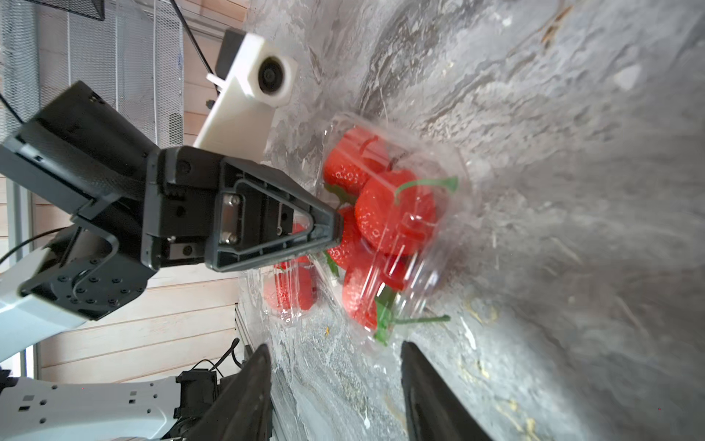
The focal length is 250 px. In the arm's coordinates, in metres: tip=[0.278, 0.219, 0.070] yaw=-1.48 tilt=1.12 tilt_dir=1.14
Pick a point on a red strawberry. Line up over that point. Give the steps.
Red strawberry: at (346, 158)
Going straight down, the gripper lands at: (443, 325)
Error right in the image ≈ -0.034 m
Error up in the image ≈ 0.080 m
Image right, in the arm's axes = (cos(yaw), sin(yaw)) = (cos(-1.48), sin(-1.48)) = (0.091, -0.996)
Image up, in the arm's axes = (-sin(yaw), cos(yaw)) = (0.996, 0.091)
Move = error right · image right + error up · image up = -0.034 · (0.091, -0.996) + 0.080 · (0.996, 0.091) = (0.077, 0.041) m
New position = tip + move = (0.278, 0.219) + (0.077, 0.041) = (0.355, 0.260) m
Length of the move = √(0.077² + 0.041²) = 0.087 m
Lined up before moving (within 0.02 m)? 0.087 ≥ 0.02, so no
